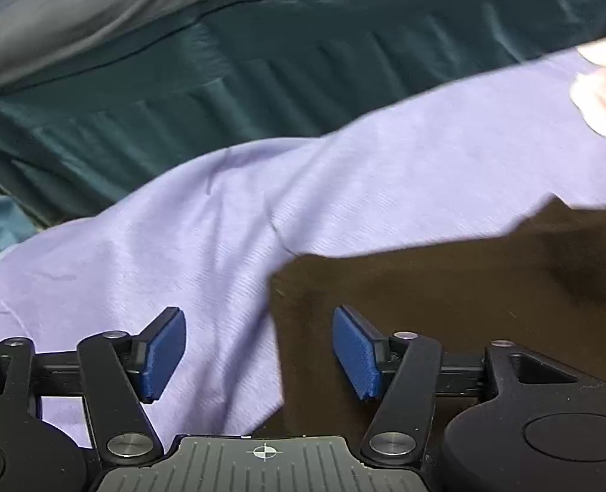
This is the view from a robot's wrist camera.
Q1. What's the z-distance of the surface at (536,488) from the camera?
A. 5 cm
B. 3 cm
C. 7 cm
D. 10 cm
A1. A.

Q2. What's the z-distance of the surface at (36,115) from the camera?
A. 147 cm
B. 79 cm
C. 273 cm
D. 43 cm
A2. B.

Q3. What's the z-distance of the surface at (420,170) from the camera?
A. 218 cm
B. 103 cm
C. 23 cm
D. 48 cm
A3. C.

